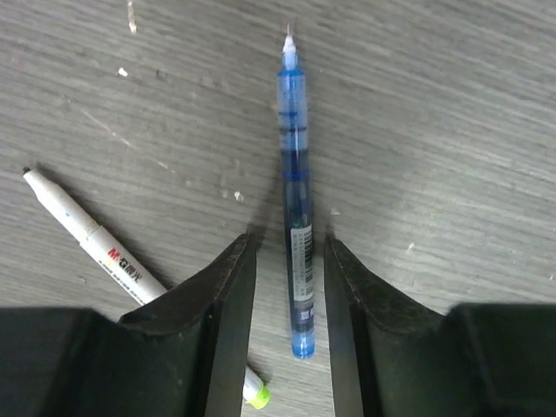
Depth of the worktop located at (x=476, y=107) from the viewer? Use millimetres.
about 131 millimetres
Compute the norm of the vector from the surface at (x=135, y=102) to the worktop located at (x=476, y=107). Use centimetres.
about 11.6 centimetres
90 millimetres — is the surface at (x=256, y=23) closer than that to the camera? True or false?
false
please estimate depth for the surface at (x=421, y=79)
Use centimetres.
about 12.9 centimetres
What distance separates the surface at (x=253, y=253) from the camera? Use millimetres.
about 134 millimetres
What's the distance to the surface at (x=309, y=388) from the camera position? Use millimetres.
about 177 millimetres
